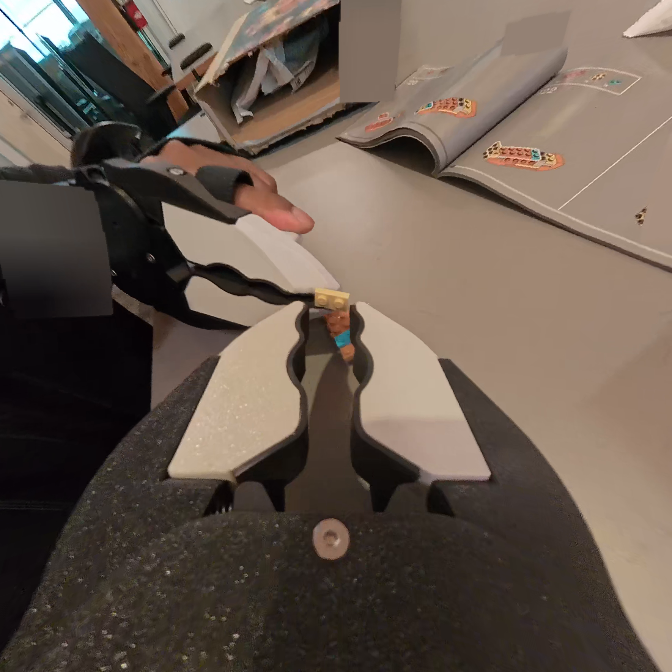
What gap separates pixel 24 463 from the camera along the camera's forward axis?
17.3 cm

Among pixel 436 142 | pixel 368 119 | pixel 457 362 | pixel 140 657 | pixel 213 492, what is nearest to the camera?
pixel 140 657

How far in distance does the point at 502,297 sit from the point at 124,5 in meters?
3.122

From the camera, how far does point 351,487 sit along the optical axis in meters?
0.163

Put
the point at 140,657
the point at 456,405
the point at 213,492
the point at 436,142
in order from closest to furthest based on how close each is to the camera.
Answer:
the point at 140,657
the point at 213,492
the point at 456,405
the point at 436,142

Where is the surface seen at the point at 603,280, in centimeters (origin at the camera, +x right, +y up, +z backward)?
(14.0, 2.9, -16.2)

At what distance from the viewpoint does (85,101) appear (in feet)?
5.812

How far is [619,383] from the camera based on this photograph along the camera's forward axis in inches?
5.50

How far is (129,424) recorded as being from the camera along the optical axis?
24.3 cm

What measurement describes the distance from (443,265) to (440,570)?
0.187 meters

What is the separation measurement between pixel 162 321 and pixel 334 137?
0.280 metres

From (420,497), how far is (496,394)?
0.383 feet

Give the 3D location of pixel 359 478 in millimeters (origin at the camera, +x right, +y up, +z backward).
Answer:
(12, -75, -164)

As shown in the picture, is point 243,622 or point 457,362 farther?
point 457,362

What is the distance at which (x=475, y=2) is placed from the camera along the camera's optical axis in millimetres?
368

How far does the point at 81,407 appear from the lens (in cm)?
21.9

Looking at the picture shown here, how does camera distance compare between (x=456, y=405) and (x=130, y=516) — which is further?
(x=456, y=405)

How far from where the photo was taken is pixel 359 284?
22.8 centimetres

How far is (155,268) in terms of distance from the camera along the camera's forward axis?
170 mm

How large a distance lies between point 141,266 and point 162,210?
4.4 centimetres

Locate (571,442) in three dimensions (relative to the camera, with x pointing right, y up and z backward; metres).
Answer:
(0.103, -0.046, -0.137)

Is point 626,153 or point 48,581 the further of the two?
point 626,153
